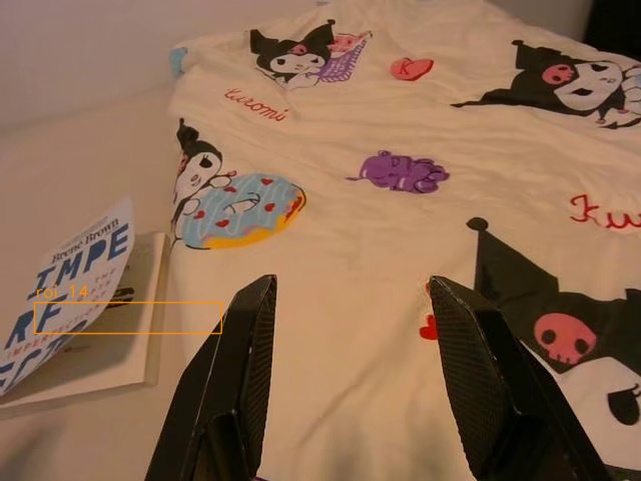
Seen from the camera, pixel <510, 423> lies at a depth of 69 mm.
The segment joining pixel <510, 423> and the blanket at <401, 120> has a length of 553 mm.
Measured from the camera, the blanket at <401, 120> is 579 mm away.
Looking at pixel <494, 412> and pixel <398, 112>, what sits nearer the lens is pixel <494, 412>.
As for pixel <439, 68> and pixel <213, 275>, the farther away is pixel <439, 68>.
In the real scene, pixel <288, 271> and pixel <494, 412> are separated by 310 mm, point to point.
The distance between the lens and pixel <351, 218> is 428 mm.
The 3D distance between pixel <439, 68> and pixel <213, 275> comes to 512 mm.
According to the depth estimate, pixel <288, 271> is 378 mm from the camera.
